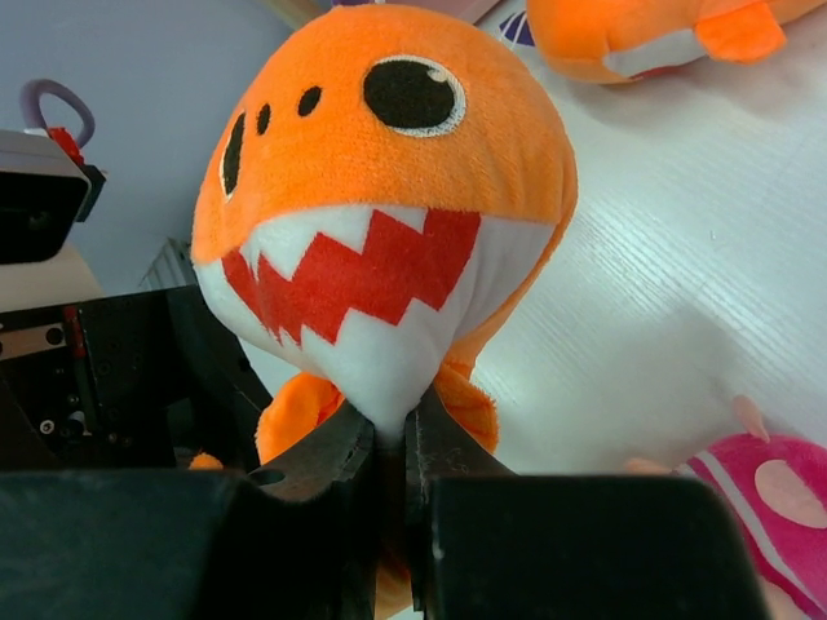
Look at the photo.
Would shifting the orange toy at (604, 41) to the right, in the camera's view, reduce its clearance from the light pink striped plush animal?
yes
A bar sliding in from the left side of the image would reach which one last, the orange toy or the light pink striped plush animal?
the light pink striped plush animal
